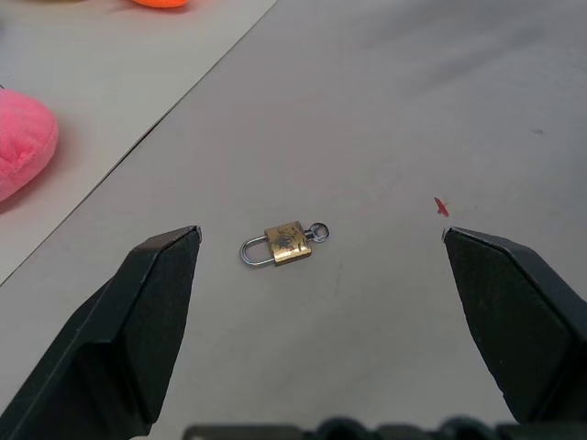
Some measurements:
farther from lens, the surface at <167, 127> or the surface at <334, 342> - The surface at <167, 127>.
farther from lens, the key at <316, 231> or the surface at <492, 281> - The key at <316, 231>.
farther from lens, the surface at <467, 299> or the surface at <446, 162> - The surface at <446, 162>.
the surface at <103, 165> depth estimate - 9.9 in.
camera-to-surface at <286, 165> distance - 10.2 in.
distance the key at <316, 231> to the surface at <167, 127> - 5.5 in.
